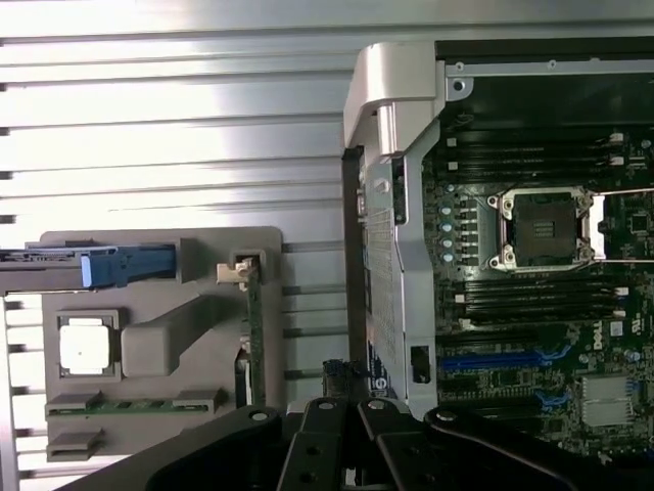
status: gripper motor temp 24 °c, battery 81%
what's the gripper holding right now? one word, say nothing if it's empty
nothing
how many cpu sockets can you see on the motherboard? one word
one
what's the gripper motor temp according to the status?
the gripper motor temp is 24 °c.
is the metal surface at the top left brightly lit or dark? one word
bright
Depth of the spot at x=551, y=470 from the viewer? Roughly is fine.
Looks like 8 cm.
